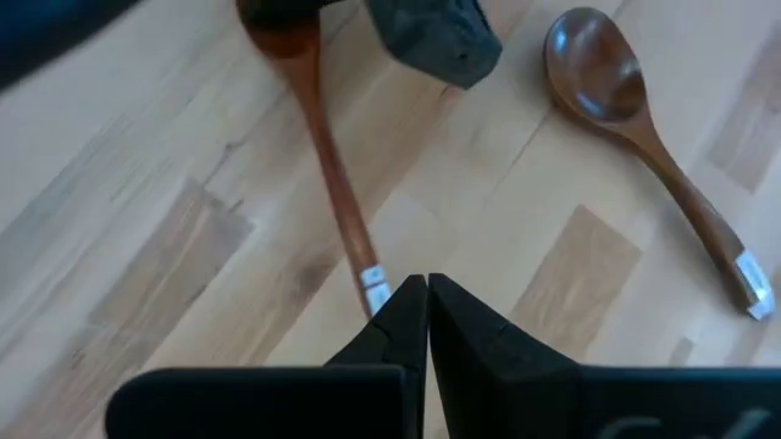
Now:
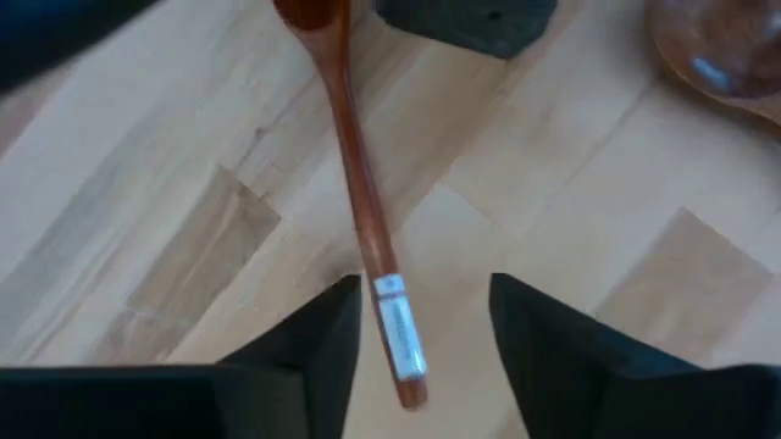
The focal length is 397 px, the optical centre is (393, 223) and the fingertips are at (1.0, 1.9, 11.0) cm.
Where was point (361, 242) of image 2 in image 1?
[345, 239]
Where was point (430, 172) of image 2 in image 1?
[390, 178]
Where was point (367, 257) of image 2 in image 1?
[351, 252]
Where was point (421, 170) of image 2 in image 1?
[381, 177]
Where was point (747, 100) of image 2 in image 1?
[613, 124]
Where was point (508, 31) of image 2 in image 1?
[471, 68]
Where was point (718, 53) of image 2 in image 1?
[591, 90]
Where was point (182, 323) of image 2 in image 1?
[151, 337]
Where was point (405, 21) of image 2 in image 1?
[406, 55]
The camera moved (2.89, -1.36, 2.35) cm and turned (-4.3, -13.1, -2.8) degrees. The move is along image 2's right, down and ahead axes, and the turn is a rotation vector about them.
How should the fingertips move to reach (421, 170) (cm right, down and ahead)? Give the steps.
Match in image 1: (381, 177)
Lens distortion: small
Without the rotation = (381, 177) rotated by (4.3, 13.1, 2.8) degrees = (476, 147)
Parallax in x = 476 - 421 = 55 px
Pixels from centre = 476 - 393 = 83 px
Depth = (focal length · move right - pixels from centre · move ahead) / parallax = (397 · 2.89 - 83 · 2.35) / 55 = (1147.33 - 195.05) / 55 = 952.28 / 55 = 17.3 cm
Right of the camera = (x - centre x) · depth / focal length = (421 - 393) · 17.3 / 397 = 1.2 cm
Down from the camera = (y - centre y) · depth / focal length = (170 - 223) · 17.3 / 397 = -2.3 cm
From the fingertips = (right, down, depth) - fingertips = (1.2, -2.3, 17.3) - (1.0, 1.9, 11.0) = (0.2, -4.2, 6.3) cm
Between the fingers? no
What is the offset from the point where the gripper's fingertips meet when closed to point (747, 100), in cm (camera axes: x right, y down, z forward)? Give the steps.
Match in image 1: (613, 124)
Lens distortion: small
Without the rotation = (613, 124) rotated by (4.3, 13.1, 2.8) degrees = (766, 86)
Parallax in x = 766 - 747 = 19 px
Pixels from centre = 766 - 393 = 373 px
Depth = (focal length · move right - pixels from centre · move ahead) / parallax = (397 · 2.89 - 373 · 2.35) / 19 = (1147.33 - 876.55) / 19 = 270.78 / 19 = 14.3 cm
Right of the camera ≈ 13.0 cm
Down from the camera ≈ -4.5 cm
From the fingertips = (right, down, depth) - fingertips = (13.0, -4.5, 14.3) - (1.0, 1.9, 11.0) = (12.0, -6.4, 3.3) cm
Between the fingers? no
